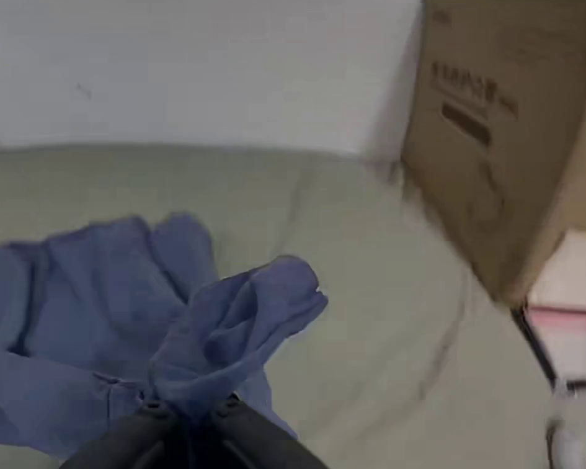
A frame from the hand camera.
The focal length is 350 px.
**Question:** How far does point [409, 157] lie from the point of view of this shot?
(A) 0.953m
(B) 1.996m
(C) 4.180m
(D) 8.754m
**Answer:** (A) 0.953m

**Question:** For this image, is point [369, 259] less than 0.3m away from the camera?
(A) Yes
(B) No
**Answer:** (B) No

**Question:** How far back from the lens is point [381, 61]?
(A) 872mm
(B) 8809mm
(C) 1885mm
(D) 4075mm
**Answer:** (A) 872mm

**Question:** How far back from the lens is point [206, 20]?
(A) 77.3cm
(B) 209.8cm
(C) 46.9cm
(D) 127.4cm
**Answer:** (A) 77.3cm

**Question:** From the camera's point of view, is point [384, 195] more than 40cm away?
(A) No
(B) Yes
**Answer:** (B) Yes

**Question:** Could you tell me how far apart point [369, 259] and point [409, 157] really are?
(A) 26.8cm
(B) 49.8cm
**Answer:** (B) 49.8cm

